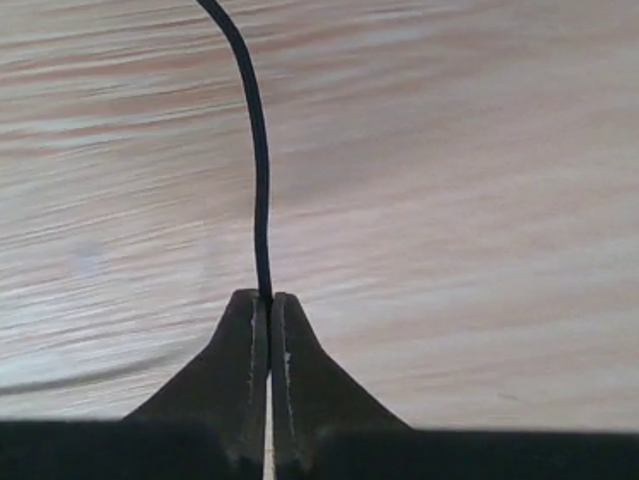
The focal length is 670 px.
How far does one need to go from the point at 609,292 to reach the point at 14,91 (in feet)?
0.56

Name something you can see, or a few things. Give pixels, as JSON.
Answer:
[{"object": "black wire", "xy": [236, 38]}]

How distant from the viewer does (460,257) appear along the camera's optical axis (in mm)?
186

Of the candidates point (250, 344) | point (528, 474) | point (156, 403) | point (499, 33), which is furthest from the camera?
point (499, 33)

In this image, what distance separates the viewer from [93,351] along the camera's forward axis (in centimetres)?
17.6

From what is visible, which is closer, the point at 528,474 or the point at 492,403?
the point at 528,474

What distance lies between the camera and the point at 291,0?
146 mm

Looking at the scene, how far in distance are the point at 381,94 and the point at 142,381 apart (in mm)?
100

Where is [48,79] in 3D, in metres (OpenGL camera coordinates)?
(-0.059, 0.035, -0.143)

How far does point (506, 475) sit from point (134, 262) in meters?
0.14

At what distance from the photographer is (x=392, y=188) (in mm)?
172

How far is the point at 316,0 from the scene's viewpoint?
14.7cm

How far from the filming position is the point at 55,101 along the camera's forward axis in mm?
145

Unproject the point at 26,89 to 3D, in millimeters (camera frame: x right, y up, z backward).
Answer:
(-64, 33, -143)

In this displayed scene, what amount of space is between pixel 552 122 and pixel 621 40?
2.5 centimetres

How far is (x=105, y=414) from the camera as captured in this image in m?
0.19

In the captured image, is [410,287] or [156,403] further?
[410,287]

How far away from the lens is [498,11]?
0.512 feet
